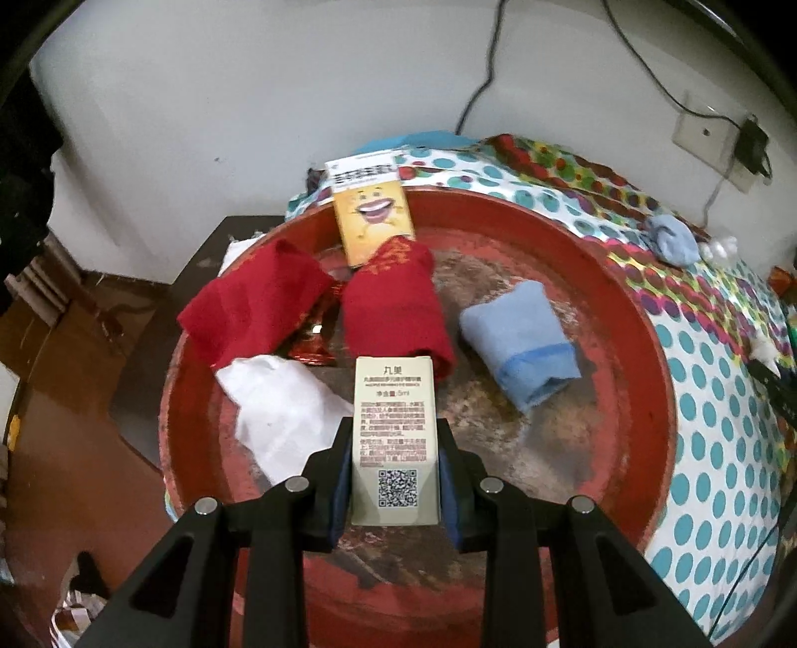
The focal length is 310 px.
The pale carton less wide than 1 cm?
No.
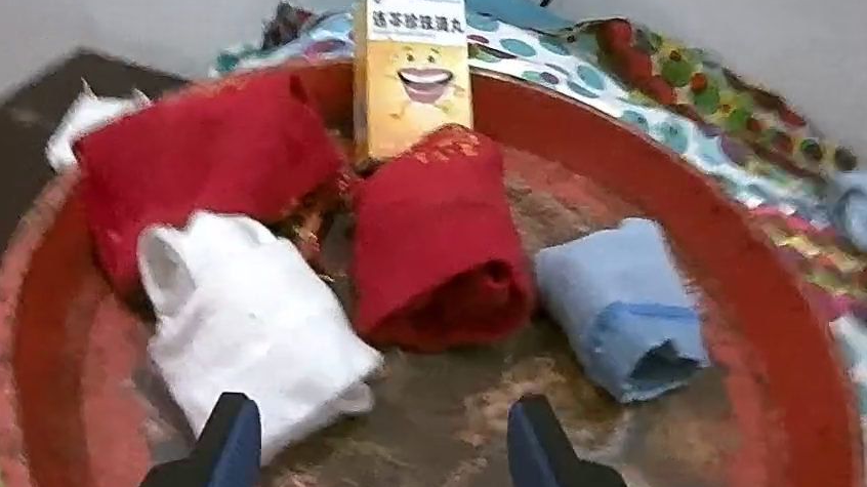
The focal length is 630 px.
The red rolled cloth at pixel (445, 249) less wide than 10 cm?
Yes.
